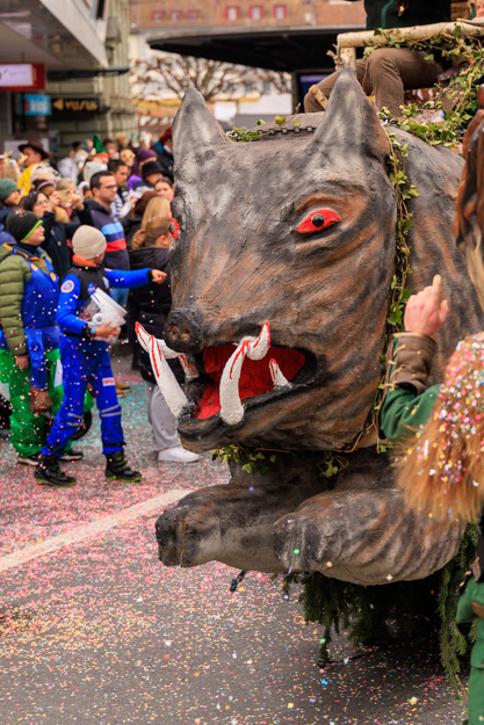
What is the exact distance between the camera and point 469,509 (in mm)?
2795

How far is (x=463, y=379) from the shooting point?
2683 mm

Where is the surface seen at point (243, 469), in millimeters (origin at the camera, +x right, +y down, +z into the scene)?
(5, 389, 4246)

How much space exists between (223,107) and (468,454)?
1743 inches

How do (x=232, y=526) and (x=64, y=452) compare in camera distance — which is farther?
(x=64, y=452)

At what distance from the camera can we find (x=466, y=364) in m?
2.69

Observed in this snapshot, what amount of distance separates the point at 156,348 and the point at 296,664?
6.06 feet

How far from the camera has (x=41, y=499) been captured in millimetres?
7942

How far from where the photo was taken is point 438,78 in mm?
5451

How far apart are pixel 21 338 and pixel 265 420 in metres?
5.24

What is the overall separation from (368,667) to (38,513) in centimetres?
328

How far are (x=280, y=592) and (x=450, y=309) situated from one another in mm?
2287

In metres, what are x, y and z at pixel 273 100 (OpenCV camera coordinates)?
(0.86, -7.26, 31.55)

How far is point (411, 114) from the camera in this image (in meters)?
4.86

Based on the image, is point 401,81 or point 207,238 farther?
point 401,81

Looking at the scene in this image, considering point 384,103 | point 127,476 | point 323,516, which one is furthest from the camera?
point 127,476

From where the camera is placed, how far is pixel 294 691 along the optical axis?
15.5 ft

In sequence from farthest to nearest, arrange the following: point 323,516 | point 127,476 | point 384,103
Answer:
point 127,476 → point 384,103 → point 323,516

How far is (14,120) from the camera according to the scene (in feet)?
97.0

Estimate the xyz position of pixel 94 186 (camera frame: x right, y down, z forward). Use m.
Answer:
(-1.36, -1.63, 10.64)

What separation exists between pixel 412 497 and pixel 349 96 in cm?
166

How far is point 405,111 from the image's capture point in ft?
16.0

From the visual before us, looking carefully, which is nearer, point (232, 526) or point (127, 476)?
point (232, 526)
